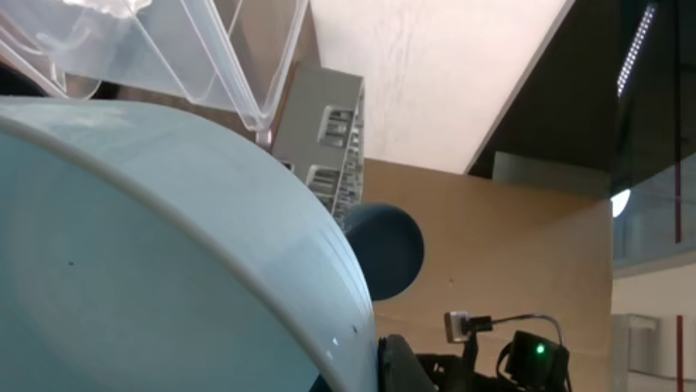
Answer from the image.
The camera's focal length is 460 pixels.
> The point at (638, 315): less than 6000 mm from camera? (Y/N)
Y
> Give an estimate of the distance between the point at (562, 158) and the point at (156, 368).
1076 mm
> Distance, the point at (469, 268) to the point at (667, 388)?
1852 mm
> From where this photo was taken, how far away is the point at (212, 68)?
190 mm
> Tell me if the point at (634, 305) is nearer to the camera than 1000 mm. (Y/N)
N
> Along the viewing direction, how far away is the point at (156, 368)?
139 mm
